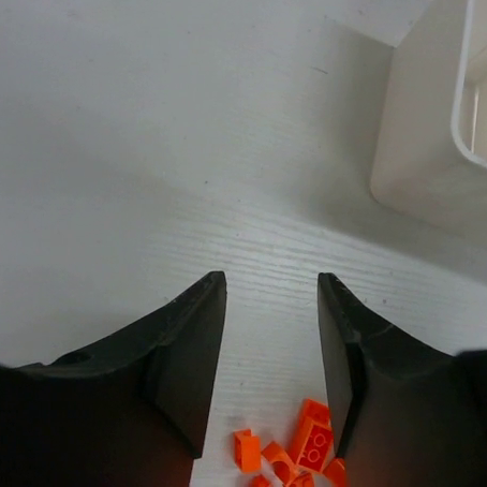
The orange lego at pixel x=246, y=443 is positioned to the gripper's left.
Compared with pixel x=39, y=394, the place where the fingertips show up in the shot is higher.
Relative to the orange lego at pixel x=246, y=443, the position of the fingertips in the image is higher.
